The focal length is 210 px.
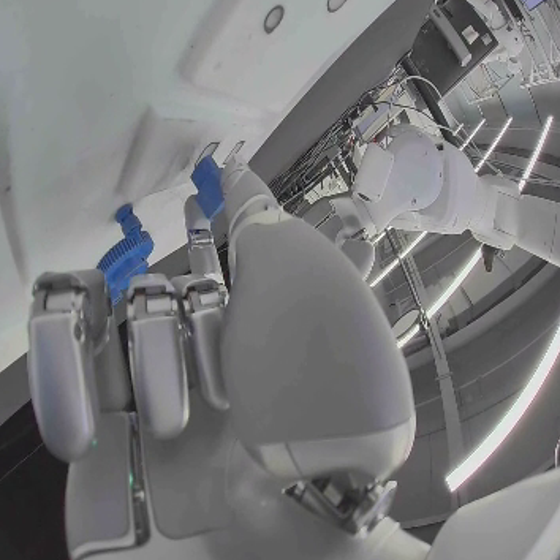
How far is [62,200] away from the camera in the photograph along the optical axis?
6.1 centimetres

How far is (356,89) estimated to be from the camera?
1.134 ft

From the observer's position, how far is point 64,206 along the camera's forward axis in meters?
0.06

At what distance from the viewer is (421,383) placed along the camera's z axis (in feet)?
8.87

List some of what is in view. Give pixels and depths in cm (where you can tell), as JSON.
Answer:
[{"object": "board", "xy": [65, 79]}, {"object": "blue block", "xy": [208, 184], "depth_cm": 12.1}, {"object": "gear", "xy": [121, 260], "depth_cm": 14.0}]

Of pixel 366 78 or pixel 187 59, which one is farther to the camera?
pixel 366 78

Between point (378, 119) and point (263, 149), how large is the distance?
2.296ft

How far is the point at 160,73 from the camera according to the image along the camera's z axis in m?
0.06

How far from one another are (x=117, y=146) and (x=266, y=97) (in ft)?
0.33

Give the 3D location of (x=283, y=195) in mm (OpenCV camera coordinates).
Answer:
(16, -222, 680)

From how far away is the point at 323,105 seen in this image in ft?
0.94

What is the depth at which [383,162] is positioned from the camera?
0.638 feet

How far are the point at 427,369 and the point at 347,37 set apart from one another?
3618mm

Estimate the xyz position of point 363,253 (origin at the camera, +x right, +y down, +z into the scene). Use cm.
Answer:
(10.3, -2.4, 25.4)

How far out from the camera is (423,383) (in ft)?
8.79

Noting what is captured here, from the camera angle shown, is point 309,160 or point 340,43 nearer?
point 340,43

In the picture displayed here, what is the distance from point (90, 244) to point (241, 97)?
12.7 centimetres

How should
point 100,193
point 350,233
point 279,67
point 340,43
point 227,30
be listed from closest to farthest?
point 227,30, point 100,193, point 279,67, point 340,43, point 350,233
